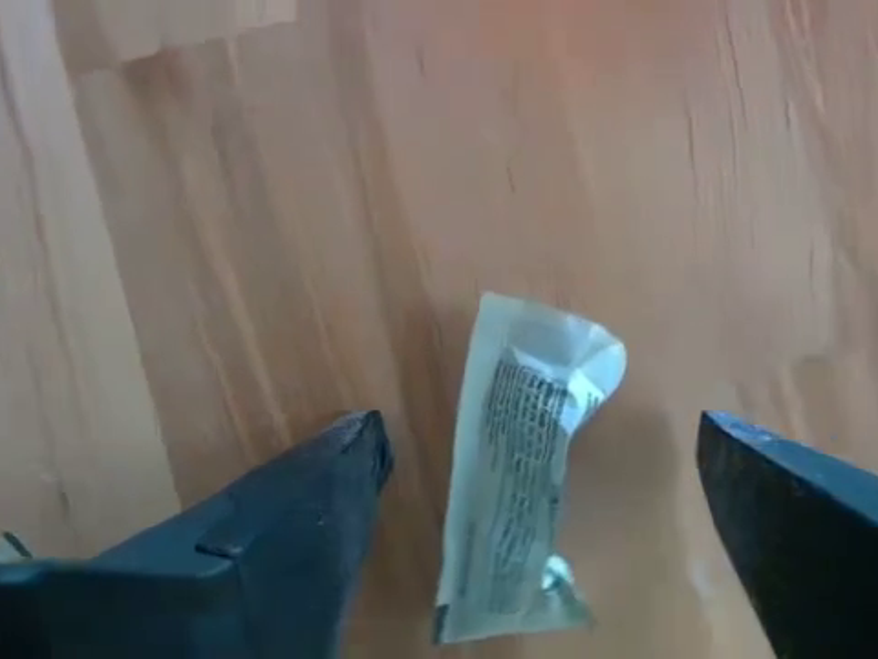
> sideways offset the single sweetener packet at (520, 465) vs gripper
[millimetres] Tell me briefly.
Roughly 6 mm to the left.
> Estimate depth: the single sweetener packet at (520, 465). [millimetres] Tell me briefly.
Estimated at 89 mm.
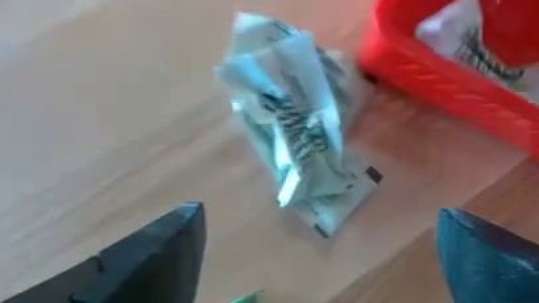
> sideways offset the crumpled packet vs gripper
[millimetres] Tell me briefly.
Roughly 9 mm to the left.
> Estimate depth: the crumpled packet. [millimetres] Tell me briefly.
Estimated at 144 mm.
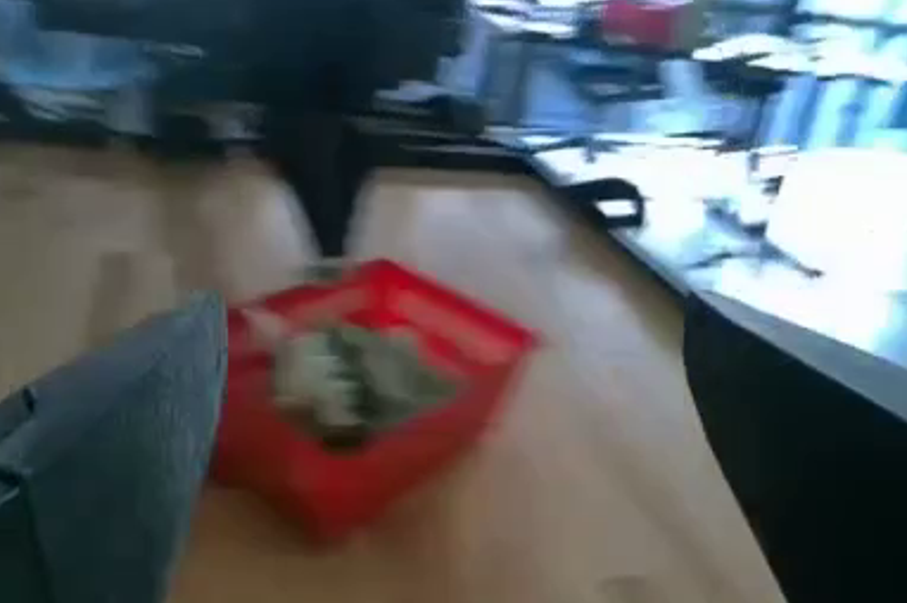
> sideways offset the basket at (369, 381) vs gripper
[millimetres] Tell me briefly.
Roughly 23 mm to the left.
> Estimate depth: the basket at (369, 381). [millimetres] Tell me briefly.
Estimated at 352 mm.
